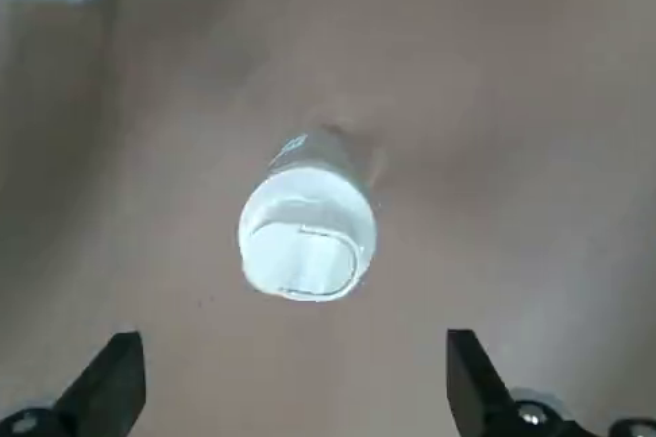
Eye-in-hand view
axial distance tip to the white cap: 4.4 cm
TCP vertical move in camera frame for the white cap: up
